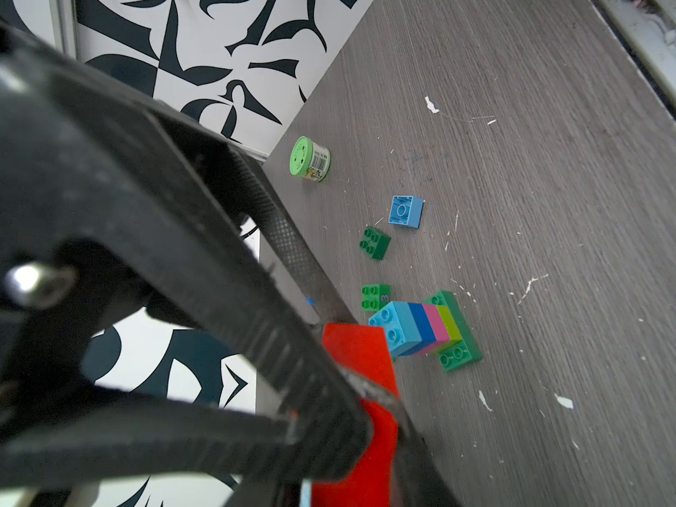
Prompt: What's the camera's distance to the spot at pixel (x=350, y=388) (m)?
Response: around 0.063 m

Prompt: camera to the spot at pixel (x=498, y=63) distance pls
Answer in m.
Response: around 0.286 m

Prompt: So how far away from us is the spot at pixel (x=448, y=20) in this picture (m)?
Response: around 0.347 m

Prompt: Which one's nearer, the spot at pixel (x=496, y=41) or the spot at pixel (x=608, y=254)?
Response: the spot at pixel (x=608, y=254)

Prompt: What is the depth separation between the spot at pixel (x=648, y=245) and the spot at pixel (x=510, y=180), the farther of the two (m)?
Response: around 0.075 m

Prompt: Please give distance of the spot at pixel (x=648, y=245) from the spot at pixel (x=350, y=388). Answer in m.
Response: around 0.237 m

